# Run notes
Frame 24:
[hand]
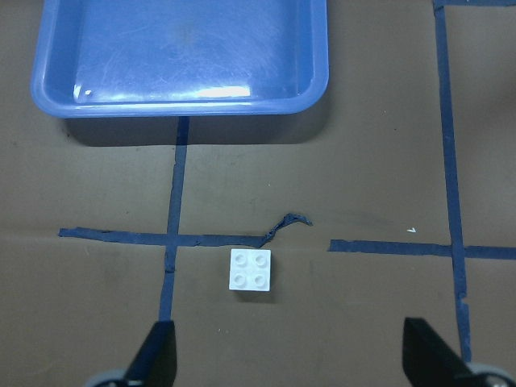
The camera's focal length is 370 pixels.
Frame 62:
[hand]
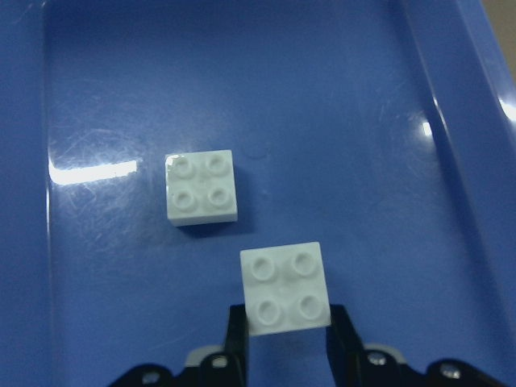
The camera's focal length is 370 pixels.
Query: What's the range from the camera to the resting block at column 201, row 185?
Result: 0.172 m
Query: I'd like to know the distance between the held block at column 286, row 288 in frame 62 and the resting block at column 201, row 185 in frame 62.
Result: 0.062 m
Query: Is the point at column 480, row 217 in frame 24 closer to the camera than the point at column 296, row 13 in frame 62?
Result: No
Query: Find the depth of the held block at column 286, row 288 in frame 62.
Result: 0.143 m
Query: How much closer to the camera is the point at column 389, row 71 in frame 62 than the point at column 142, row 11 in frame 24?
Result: 0.160 m
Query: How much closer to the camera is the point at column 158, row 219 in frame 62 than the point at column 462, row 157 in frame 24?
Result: 0.137 m
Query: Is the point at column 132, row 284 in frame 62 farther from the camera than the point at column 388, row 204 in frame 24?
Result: No
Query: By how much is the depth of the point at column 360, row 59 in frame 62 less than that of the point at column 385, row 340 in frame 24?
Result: 0.074 m
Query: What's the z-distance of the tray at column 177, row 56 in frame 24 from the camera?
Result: 0.363 m
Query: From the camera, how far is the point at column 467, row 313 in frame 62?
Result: 0.182 m
